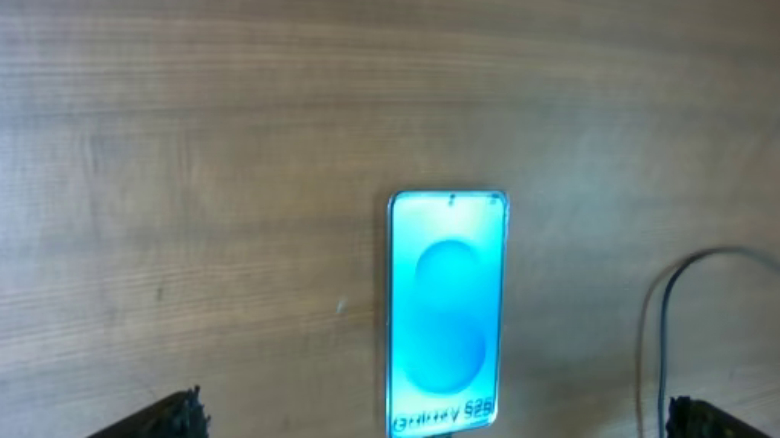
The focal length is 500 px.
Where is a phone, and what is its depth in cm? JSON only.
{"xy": [448, 225], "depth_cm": 27.4}
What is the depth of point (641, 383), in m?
0.372
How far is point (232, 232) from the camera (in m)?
0.239
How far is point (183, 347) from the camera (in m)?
0.239
